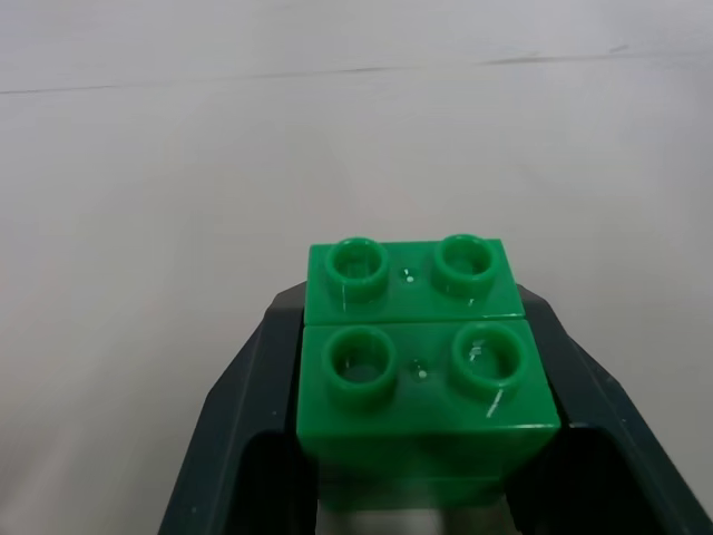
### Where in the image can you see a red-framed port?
There isn't a red-framed port in this view.

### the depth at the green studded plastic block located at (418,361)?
6.3 cm

